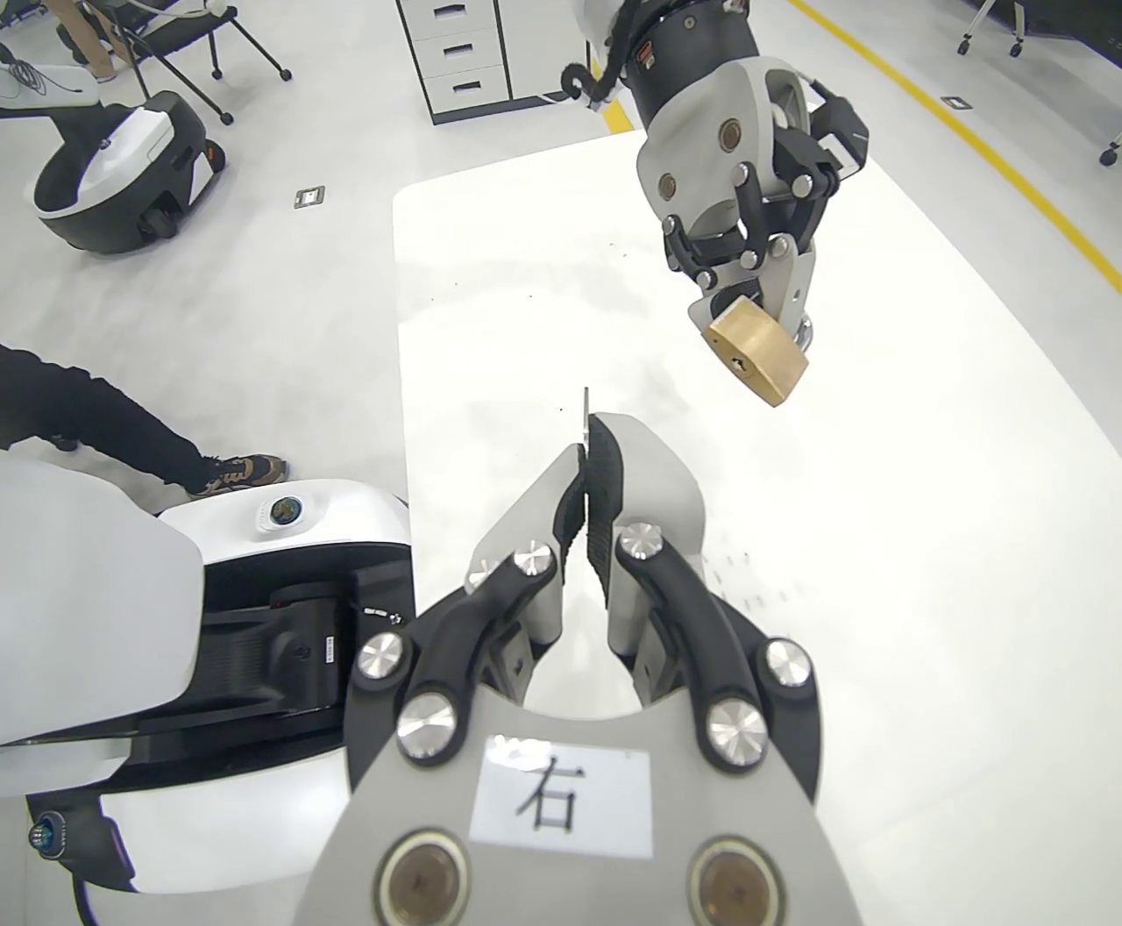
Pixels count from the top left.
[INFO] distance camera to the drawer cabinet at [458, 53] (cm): 167.1
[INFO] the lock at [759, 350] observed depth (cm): 18.0
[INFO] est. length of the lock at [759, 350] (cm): 4.6
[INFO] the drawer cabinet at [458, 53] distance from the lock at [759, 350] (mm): 2269
